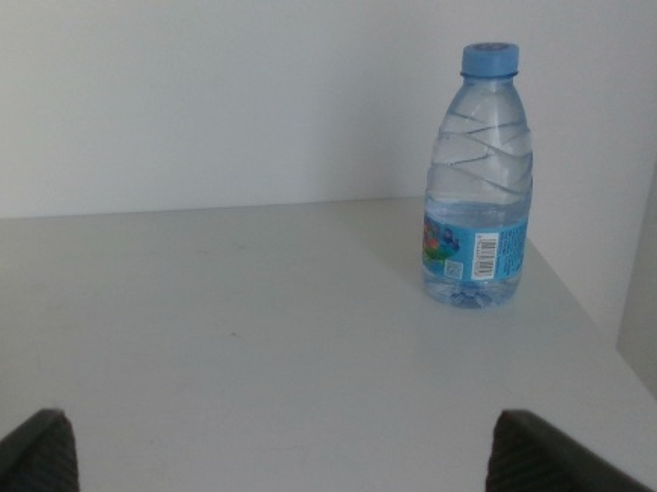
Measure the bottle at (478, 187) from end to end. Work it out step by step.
True size ~ 16.4 cm
Edges: (468, 306), (492, 43)
Size in pixels = sqrt((492 - 468)**2 + (306 - 43)**2) = 264 px
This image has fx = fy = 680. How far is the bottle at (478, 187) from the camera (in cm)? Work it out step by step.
Depth = focal length * true size / size in pixels = 680 * 16.4 / 264 = 42.2 cm
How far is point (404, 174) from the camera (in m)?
0.635
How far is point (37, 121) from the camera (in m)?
0.607
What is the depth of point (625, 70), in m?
0.574
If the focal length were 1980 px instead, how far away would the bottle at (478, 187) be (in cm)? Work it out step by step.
Depth = focal length * true size / size in pixels = 1980 * 16.4 / 264 = 123.0 cm
